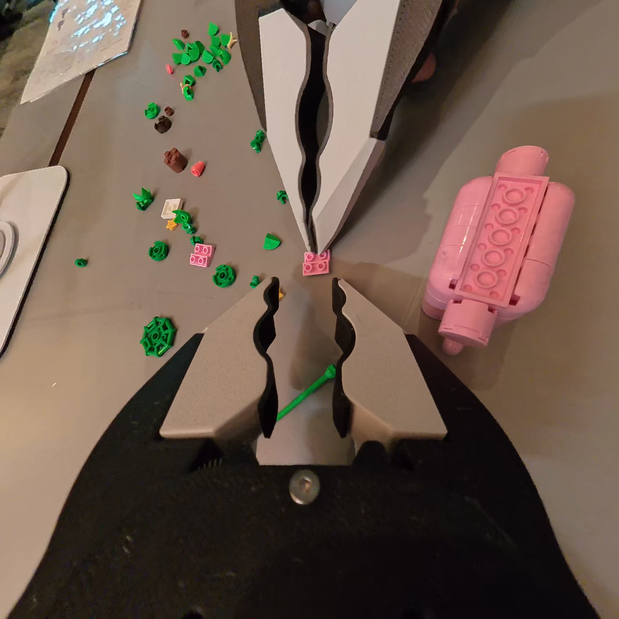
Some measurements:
measured depth of the surface at (88, 421) = 0.192 meters
3D distance between the surface at (88, 421) and the surface at (556, 470) = 0.278 meters
distance from camera to the surface at (503, 418) = 0.114 meters
